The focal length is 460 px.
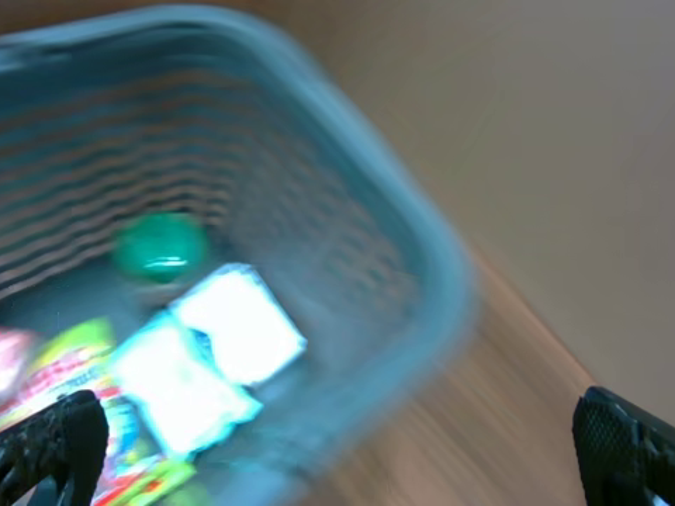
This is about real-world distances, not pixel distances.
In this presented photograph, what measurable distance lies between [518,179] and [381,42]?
263mm

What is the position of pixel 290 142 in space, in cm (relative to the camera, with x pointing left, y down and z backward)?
(3.8, -8.8, -36.7)

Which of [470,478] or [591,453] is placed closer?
[591,453]

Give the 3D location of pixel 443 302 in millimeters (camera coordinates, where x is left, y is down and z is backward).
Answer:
(-67, 31, -287)

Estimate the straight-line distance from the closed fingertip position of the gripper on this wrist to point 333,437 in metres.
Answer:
0.151

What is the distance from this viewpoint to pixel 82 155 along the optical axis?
1.187 ft

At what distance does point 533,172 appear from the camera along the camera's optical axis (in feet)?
1.847

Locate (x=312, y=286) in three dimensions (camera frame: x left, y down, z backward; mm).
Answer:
(24, 32, -448)

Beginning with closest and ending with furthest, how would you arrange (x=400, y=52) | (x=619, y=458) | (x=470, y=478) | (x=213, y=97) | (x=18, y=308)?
(x=619, y=458), (x=213, y=97), (x=18, y=308), (x=470, y=478), (x=400, y=52)

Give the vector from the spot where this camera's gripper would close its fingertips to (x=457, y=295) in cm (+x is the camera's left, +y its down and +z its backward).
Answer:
(-7.6, -0.7, -19.6)

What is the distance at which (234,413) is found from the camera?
0.438 metres

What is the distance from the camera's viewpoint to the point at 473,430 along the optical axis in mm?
556

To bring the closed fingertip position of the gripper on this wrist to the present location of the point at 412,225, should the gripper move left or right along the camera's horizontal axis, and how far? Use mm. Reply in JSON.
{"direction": "right", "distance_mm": 51}

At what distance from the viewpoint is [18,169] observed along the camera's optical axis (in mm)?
334

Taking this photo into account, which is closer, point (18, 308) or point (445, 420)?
point (18, 308)

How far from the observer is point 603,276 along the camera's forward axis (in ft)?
1.855

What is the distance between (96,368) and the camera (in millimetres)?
430

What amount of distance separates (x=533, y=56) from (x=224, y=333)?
45.0cm

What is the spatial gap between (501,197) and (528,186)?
4.3 centimetres

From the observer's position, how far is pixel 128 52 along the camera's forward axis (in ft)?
1.045

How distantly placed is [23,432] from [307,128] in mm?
299

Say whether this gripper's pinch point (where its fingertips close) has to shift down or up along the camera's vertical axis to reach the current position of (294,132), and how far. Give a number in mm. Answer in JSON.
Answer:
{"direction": "up", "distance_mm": 128}

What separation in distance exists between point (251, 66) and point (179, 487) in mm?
357

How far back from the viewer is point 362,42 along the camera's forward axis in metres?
0.648

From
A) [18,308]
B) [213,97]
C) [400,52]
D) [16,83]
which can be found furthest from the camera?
[400,52]

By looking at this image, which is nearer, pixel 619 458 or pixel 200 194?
pixel 619 458

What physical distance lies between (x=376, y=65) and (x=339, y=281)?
0.384m
